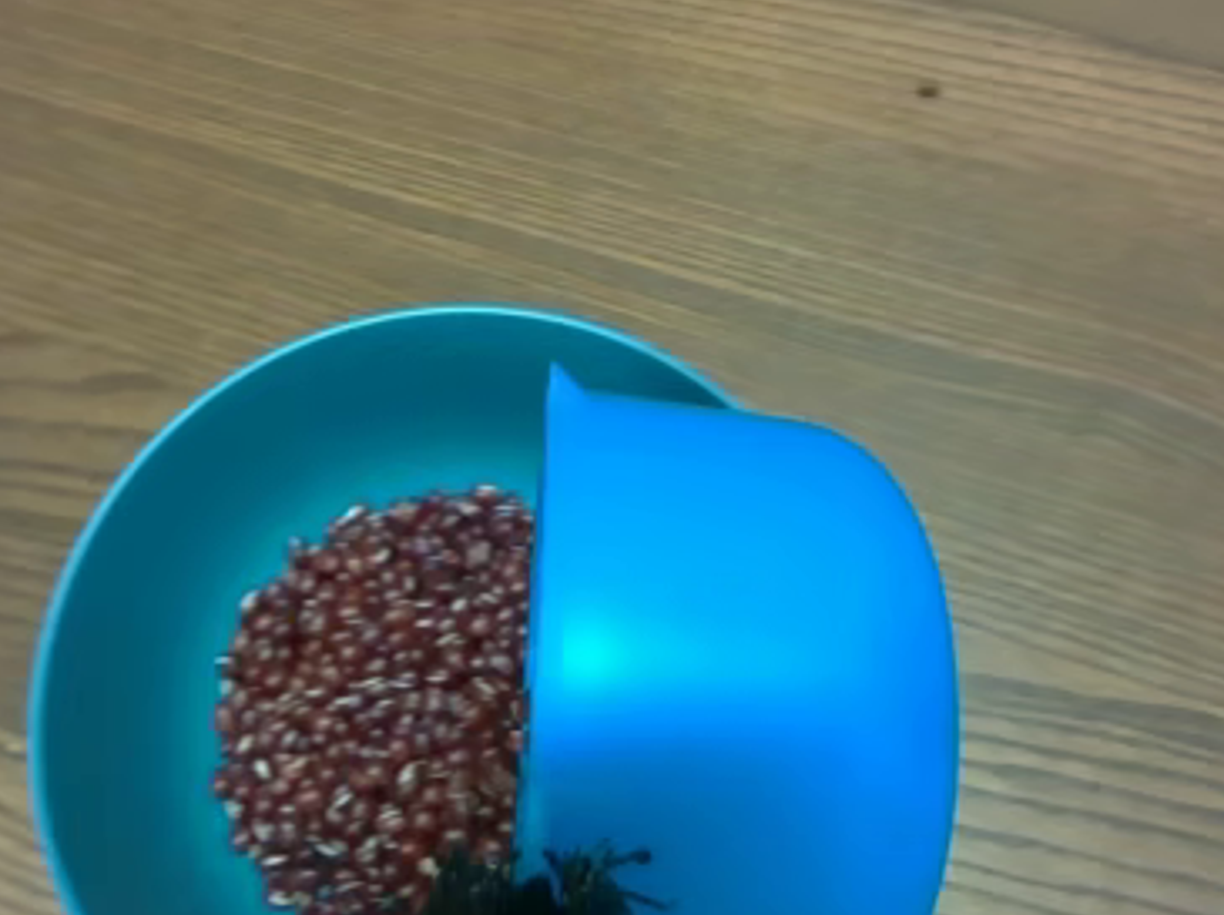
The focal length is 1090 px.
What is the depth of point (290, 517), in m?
0.273
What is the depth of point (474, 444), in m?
0.279
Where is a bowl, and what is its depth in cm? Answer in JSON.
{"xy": [373, 413], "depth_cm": 26.4}
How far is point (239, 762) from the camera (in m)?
0.260
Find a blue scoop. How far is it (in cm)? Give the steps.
Location: (739, 668)
Edge pixels: (535, 704), (954, 730)
Size in the image = sqrt((954 - 535)^2 + (730 - 704)^2) = 420 px
Real size ≈ 4.3 cm
Depth = focal length * real size / size in the image = 1090 * 4.3 / 420 = 11.2 cm
